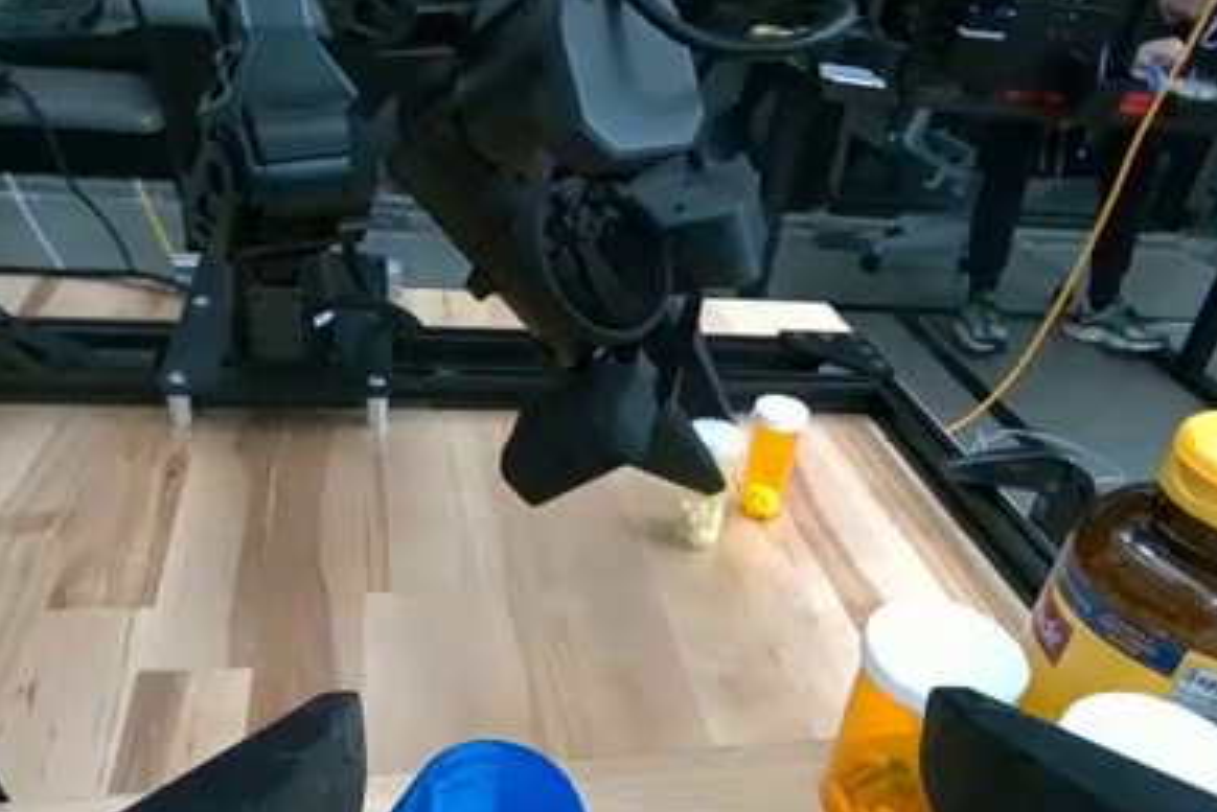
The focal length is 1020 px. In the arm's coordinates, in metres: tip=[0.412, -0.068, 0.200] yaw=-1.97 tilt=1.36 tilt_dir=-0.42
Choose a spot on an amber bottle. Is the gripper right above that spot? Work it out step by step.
Amber bottle: at (1202, 603)
Spot straight below the gripper: below the image
Error right in the image: about 0.151 m
Error up in the image: about 0.120 m
Image right, in the arm's axes = (cos(yaw), sin(yaw)) = (cos(-1.97), sin(-1.97)) = (-0.389, -0.921)
Image up, in the arm's axes = (-sin(yaw), cos(yaw)) = (0.921, -0.389)
Move = error right * image right + error up * image up = 0.151 * (-0.389, -0.921) + 0.120 * (0.921, -0.389) = (0.052, -0.186) m
Goal = tip + move = (0.412, -0.068) + (0.052, -0.186) = (0.464, -0.254) m
Distance to move = sqrt(0.052^2 + (-0.186)^2) = 0.193 m
Lined up (within 0.02 m)? 0.193 >= 0.02, so no
